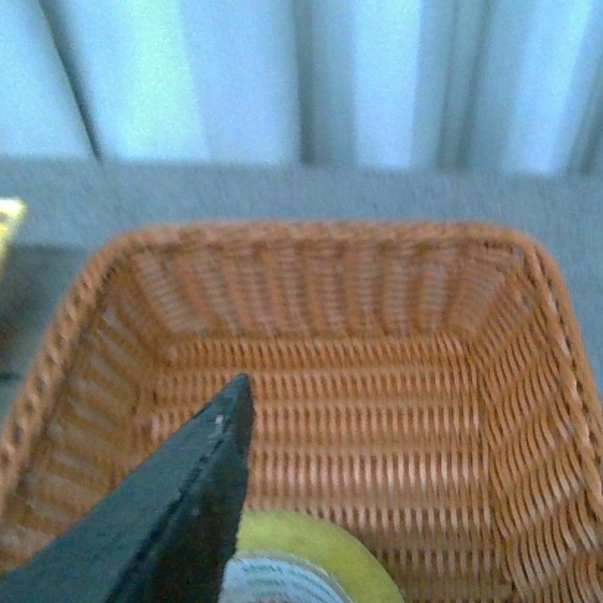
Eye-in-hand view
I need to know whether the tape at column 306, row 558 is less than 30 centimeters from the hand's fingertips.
yes
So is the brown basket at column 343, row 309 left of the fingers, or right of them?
left
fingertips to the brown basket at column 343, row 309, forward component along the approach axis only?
around 19.6 centimeters
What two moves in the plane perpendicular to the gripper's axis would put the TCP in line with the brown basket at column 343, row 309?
left: 2.5 centimeters, down: 12.1 centimeters
